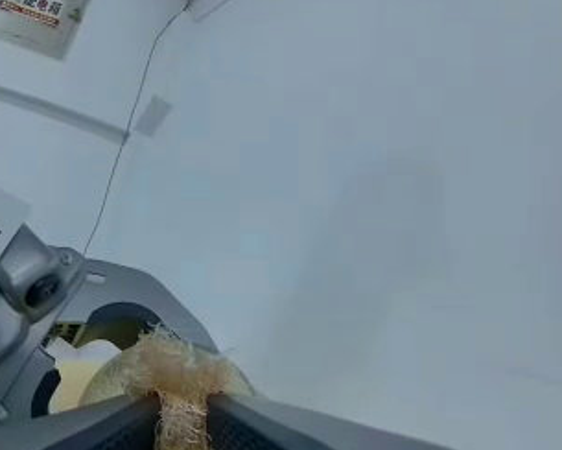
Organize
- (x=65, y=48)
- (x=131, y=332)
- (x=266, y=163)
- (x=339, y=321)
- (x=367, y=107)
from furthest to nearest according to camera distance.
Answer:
(x=65, y=48)
(x=266, y=163)
(x=367, y=107)
(x=339, y=321)
(x=131, y=332)

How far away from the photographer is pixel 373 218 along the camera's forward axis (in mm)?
555

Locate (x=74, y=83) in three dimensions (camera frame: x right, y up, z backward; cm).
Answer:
(-83.5, 65.8, -93.5)

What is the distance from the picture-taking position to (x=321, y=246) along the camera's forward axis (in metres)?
0.600

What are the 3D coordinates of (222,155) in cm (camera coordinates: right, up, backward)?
(-17.3, 21.7, -85.0)

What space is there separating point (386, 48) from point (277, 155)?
35.8 centimetres

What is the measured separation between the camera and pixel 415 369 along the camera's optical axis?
0.442 m

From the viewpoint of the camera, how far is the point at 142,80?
3.820 feet

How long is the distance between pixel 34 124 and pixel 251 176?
0.980m

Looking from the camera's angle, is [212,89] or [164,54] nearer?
[212,89]

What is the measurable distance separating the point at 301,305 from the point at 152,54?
134.9 cm

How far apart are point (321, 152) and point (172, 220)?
0.553m

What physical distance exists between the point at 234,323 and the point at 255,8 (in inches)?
43.07

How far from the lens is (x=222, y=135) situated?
87.7 centimetres

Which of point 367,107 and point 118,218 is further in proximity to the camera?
point 118,218

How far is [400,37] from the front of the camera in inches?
23.31

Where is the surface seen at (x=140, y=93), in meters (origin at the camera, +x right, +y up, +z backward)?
(-0.608, 0.641, -1.142)

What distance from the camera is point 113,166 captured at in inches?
44.76

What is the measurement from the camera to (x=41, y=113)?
0.866m

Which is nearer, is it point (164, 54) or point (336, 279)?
point (336, 279)

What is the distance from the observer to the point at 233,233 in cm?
74.8

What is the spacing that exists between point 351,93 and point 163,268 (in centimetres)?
75.6

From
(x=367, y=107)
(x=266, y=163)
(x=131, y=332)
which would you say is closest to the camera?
(x=131, y=332)
